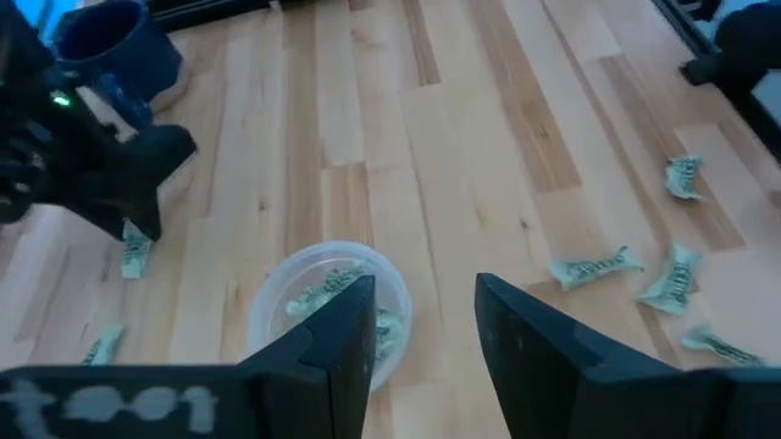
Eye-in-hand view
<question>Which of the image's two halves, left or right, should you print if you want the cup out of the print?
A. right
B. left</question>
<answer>A. right</answer>
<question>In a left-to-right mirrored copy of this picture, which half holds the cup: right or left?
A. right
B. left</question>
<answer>A. right</answer>
